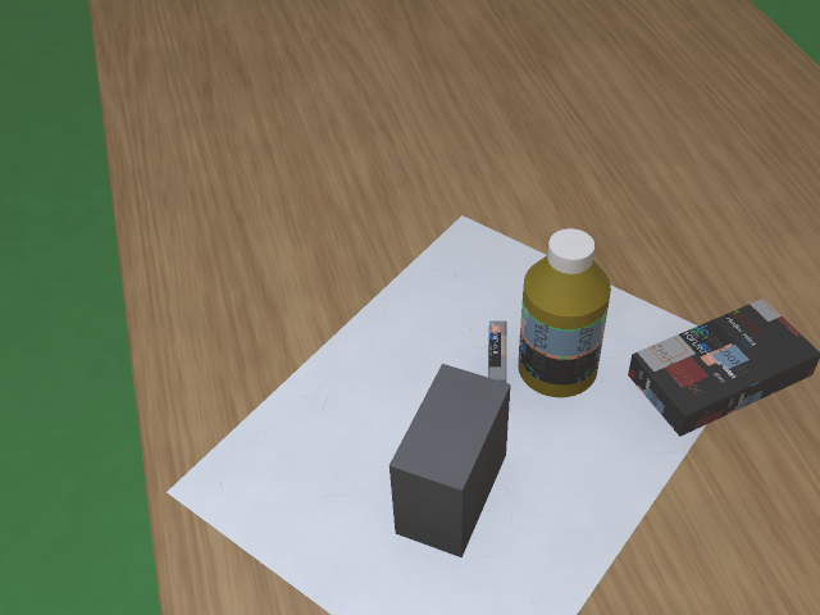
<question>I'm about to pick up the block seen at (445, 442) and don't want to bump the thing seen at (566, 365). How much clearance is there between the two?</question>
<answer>About 61 millimeters</answer>
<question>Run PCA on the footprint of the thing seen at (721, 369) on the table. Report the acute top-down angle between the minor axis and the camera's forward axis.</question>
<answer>About 26 deg</answer>
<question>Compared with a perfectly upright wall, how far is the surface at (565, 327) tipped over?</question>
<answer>About 0 deg</answer>
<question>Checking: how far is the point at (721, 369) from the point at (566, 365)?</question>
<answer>About 112 millimeters</answer>
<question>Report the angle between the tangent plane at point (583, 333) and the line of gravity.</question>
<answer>About 0 deg</answer>
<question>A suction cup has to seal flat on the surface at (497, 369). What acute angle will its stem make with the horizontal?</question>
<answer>About 90 deg</answer>
